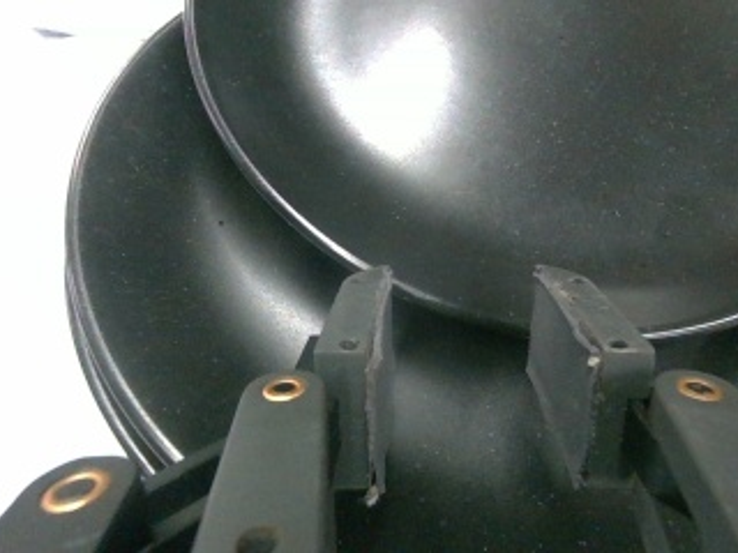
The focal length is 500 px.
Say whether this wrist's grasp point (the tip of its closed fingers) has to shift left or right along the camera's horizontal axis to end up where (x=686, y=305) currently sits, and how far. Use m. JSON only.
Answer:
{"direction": "right", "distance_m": 0.055}

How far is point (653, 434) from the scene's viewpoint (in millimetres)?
62

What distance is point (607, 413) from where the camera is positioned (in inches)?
2.70

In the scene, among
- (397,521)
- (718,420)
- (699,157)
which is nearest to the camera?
(718,420)

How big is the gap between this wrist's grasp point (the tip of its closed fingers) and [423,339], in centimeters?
1.0

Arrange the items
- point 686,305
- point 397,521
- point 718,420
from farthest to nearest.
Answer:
1. point 686,305
2. point 397,521
3. point 718,420

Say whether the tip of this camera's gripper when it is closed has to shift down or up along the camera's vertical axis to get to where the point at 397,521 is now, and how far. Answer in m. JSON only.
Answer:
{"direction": "down", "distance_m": 0.038}

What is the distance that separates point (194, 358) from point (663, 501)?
0.298ft

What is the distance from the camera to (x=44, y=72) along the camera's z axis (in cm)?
19.1

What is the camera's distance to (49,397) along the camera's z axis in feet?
0.440

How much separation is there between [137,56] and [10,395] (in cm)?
9.5

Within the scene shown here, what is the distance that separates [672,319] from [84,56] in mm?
217

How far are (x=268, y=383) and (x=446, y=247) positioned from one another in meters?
0.072

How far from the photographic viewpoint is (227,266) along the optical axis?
0.131m

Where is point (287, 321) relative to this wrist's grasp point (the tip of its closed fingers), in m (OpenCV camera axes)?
(-0.039, 0.003, 0.006)

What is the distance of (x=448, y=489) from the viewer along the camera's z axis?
10.7 cm

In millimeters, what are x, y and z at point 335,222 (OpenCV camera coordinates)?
(-8, -13, 119)

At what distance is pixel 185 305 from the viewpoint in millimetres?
120

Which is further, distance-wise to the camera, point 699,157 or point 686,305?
point 699,157

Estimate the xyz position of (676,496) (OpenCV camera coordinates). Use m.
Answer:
(0.038, 0.027, 0.058)

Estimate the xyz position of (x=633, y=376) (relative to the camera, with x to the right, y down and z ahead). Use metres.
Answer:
(0.037, 0.014, 0.067)

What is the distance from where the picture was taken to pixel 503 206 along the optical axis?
146 millimetres

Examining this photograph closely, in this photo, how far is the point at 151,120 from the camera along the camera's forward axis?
14.1 cm

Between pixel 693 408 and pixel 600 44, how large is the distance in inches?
6.11

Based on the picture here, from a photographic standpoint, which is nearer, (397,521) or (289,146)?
(397,521)

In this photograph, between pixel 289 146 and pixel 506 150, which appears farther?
pixel 506 150

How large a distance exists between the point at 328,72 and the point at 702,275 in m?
0.123
